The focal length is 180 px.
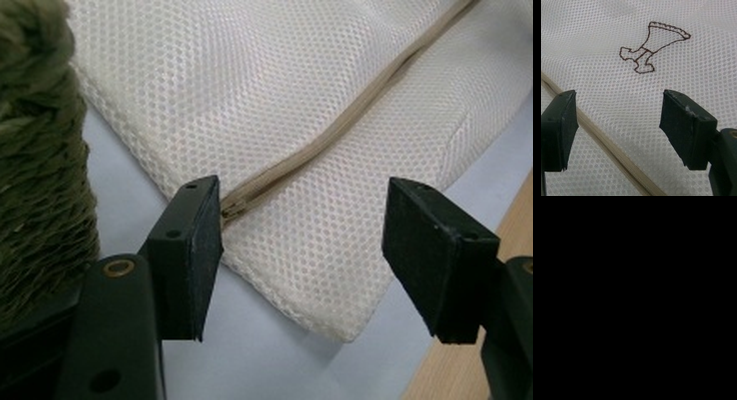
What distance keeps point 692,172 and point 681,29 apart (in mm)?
150

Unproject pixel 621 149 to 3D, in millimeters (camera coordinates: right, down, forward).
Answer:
(-16, 45, 154)

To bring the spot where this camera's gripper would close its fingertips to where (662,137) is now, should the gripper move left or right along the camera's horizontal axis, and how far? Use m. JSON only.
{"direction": "right", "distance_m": 0.030}

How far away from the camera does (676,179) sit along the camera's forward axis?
0.142 meters

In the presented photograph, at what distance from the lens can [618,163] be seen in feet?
0.482

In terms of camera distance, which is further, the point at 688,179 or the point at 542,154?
the point at 688,179

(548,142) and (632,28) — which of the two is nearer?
(548,142)

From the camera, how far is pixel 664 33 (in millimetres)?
211

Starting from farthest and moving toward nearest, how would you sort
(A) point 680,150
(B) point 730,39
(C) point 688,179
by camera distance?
(B) point 730,39 > (C) point 688,179 > (A) point 680,150

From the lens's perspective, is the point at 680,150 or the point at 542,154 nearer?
the point at 542,154

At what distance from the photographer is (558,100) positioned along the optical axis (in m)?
0.085

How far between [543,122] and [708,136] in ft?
0.222

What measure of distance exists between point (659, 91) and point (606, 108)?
0.179 feet

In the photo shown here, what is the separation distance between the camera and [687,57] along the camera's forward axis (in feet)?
0.644

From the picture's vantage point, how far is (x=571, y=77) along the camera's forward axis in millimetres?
186

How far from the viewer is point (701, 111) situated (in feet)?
0.271

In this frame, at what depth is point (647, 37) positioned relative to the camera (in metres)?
0.211

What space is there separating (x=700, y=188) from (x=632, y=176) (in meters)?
0.050

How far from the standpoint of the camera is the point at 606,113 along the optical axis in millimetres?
169

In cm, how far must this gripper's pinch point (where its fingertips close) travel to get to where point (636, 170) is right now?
6.2

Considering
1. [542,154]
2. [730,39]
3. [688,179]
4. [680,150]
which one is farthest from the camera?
[730,39]

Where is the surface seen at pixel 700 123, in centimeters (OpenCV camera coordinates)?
(2.4, 1.0, 7.6)

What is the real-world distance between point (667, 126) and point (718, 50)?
0.128 metres

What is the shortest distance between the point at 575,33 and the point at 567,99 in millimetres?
165

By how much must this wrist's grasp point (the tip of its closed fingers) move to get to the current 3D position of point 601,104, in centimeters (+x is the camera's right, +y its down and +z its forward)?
(-2.7, 0.0, 6.1)

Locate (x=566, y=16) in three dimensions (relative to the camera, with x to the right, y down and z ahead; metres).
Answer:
(-0.099, -0.112, 0.230)

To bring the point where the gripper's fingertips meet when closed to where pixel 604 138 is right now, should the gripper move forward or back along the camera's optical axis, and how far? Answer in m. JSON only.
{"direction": "forward", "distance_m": 0.045}
